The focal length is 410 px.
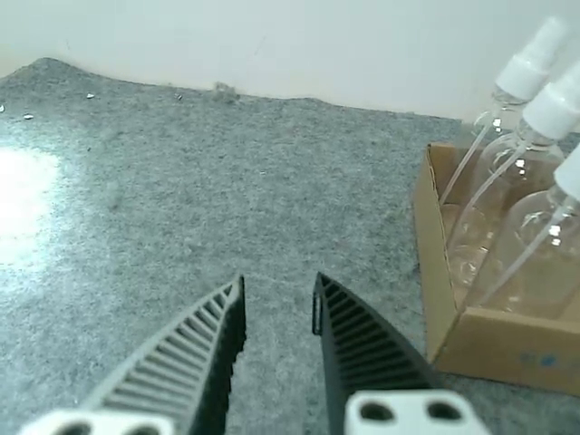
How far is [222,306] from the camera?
114 millimetres

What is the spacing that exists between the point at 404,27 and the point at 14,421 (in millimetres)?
455

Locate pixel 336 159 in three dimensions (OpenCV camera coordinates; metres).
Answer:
(0.047, -0.058, 0.398)

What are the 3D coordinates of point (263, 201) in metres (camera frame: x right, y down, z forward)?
(-0.022, -0.015, 0.347)

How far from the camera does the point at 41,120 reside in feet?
1.52

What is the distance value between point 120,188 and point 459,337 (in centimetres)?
29.8

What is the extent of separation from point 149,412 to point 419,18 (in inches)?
17.58

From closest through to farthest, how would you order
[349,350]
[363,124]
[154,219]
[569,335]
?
[349,350] → [569,335] → [154,219] → [363,124]

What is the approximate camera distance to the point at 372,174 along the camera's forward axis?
1.246 feet

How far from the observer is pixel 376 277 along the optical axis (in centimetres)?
28.3

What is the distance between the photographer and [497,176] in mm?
231

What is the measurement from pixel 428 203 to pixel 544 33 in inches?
4.64

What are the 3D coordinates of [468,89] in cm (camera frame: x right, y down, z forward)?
(19.6, -14.2, 44.7)

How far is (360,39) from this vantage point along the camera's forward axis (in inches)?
17.49

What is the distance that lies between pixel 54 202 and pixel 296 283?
0.733 ft

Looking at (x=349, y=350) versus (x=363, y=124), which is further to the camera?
(x=363, y=124)

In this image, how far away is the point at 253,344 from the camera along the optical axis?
0.791 ft

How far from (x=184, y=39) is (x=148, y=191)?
0.784 ft

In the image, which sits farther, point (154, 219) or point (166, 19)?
point (166, 19)

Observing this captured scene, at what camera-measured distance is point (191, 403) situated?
79 millimetres

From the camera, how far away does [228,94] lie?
1.651 feet

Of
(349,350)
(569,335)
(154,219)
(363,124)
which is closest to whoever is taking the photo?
(349,350)

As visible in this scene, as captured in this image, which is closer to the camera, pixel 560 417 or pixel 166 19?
pixel 560 417
